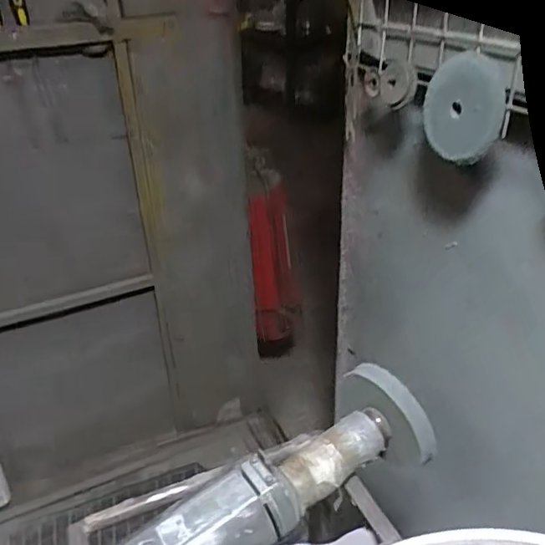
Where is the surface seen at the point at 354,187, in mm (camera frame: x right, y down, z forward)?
(129, -133, 883)

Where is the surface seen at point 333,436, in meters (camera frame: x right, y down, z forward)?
(0.074, 0.199, 0.681)

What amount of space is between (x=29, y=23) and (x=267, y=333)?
3.149ft

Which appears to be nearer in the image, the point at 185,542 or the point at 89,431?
the point at 185,542

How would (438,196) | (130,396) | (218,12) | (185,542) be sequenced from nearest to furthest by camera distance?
1. (185,542)
2. (438,196)
3. (218,12)
4. (130,396)

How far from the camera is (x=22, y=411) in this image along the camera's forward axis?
1.530m

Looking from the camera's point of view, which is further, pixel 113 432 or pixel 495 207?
pixel 113 432

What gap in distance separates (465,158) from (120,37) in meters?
0.788

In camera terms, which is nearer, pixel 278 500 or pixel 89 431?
pixel 278 500

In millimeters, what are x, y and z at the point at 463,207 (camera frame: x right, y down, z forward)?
(248, -84, 731)

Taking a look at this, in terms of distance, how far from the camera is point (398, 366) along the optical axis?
0.895m

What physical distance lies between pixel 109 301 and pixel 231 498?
0.893 metres

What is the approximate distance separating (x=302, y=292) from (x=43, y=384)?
29.26 inches

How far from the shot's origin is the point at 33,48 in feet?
3.407

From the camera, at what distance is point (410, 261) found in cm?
86.2

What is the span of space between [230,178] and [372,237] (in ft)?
2.230

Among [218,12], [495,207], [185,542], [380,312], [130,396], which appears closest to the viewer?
[185,542]

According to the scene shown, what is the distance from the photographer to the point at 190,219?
4.724ft

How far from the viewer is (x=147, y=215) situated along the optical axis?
1419 mm

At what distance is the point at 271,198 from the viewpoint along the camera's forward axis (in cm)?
157.1

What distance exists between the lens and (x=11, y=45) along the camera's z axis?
1.023 meters

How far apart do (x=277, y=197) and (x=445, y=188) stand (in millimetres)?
850

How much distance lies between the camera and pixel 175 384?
1616 mm
